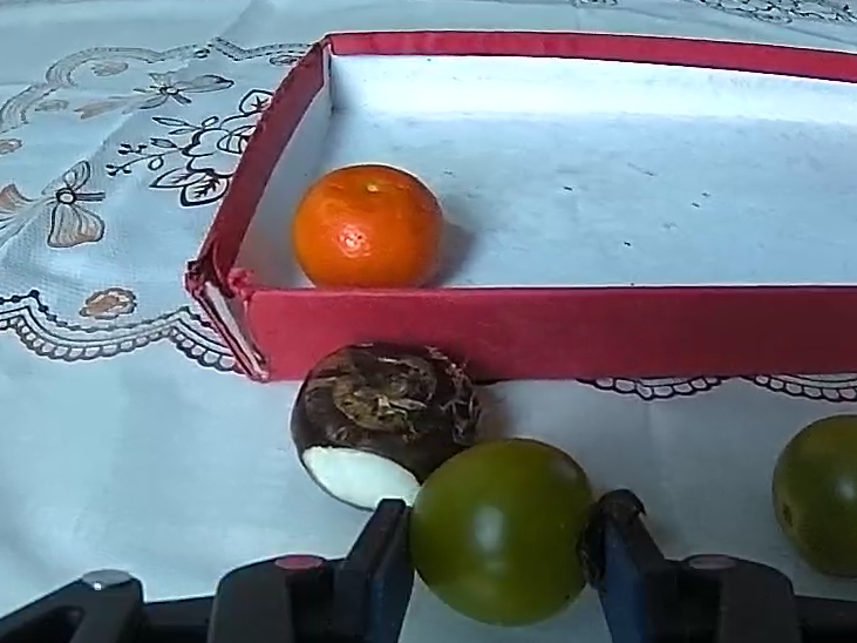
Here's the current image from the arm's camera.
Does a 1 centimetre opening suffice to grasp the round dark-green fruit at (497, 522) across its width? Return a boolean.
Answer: False
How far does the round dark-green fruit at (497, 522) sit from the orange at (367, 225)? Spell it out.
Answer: Twelve centimetres.
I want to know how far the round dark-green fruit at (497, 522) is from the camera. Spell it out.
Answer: Fourteen centimetres.
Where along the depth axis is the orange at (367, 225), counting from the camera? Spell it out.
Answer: Twenty-four centimetres.
